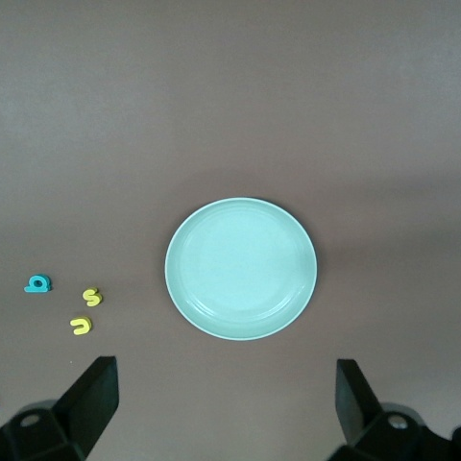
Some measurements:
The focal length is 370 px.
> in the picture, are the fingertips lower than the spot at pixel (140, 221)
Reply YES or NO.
YES.
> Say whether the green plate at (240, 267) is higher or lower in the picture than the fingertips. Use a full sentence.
The green plate at (240, 267) is higher in the picture.
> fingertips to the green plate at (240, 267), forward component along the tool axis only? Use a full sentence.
Counting only the direction the gripper points, the green plate at (240, 267) is ahead of the jaw tips by 34.1 cm.
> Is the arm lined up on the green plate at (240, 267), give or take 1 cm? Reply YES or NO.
NO.
